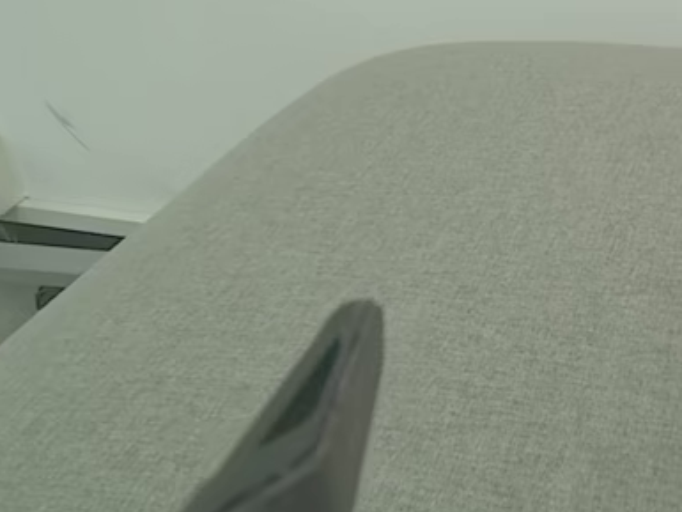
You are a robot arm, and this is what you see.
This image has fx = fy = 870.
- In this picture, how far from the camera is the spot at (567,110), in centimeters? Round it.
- About 41cm from the camera.
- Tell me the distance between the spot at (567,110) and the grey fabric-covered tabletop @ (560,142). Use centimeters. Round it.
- Around 4cm.
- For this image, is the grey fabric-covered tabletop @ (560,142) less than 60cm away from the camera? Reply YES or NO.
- YES
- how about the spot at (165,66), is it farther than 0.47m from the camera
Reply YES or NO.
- YES
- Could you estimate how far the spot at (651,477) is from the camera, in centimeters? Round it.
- I'd estimate 22cm.
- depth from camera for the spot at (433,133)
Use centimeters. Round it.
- Looks like 42cm.
